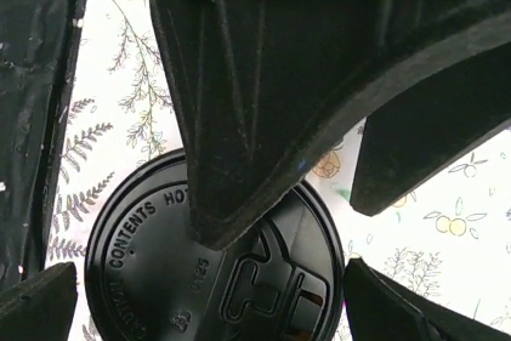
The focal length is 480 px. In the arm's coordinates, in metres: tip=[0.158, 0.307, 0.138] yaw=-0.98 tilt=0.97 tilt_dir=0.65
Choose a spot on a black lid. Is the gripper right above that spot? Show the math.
Black lid: pixel (220, 329)
Where the gripper would land: (210, 273)
Error right in the image ~ 0.003 m
Error up in the image ~ -0.017 m
Image right, in the arm's axes = (cos(yaw), sin(yaw)) = (cos(-0.98), sin(-0.98)) = (0.557, -0.830)
Image up, in the arm's axes = (-sin(yaw), cos(yaw)) = (0.830, 0.557)
Move = error right * image right + error up * image up = 0.003 * (0.557, -0.830) + (-0.017) * (0.830, 0.557) = (-0.012, -0.012) m
Target = tip + move = (0.158, 0.307) + (-0.012, -0.012) = (0.146, 0.295) m
Distance to move = sqrt((-0.012)**2 + (-0.012)**2) = 0.017 m
Lined up (within 0.02 m)? 0.017 < 0.02, so yes
